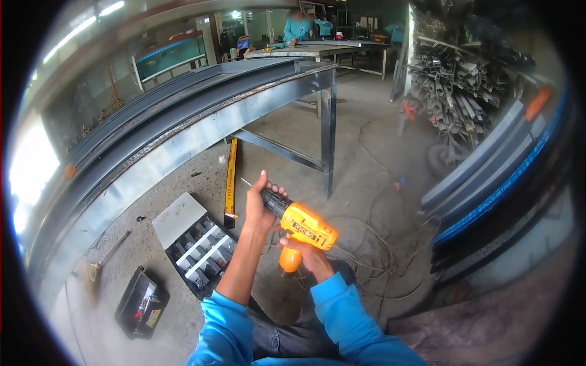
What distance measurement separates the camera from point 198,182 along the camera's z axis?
137.3 centimetres

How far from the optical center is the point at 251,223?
0.365m

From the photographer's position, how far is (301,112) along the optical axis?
7.181 ft

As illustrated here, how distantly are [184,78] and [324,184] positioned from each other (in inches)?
41.40

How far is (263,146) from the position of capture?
0.581m

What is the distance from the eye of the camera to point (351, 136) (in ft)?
5.550

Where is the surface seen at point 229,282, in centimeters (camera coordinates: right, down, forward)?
(-13.7, 19.9, 30.9)

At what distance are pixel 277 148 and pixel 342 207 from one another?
2.070 ft

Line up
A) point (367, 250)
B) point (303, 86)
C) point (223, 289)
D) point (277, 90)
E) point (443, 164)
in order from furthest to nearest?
point (443, 164) > point (367, 250) > point (303, 86) > point (277, 90) > point (223, 289)

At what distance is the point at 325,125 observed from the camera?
0.819 m

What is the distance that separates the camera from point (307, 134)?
1729 millimetres

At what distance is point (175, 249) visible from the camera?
0.878 m

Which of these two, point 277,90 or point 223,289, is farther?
point 277,90

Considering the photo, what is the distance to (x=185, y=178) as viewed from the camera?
1.459 metres

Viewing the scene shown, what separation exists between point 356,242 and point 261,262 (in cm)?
50.5

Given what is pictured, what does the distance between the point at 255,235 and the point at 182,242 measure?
848 millimetres

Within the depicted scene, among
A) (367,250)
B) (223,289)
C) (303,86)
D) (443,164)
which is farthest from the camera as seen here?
(443,164)

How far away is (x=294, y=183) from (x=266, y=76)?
93.1cm

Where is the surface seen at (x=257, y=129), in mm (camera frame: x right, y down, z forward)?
(-436, -536, 1905)

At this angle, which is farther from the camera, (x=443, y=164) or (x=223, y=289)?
(x=443, y=164)

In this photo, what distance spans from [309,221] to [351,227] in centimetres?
71.7

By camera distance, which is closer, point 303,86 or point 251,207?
point 251,207

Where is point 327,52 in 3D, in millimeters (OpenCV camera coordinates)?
(277, -1260, 1522)
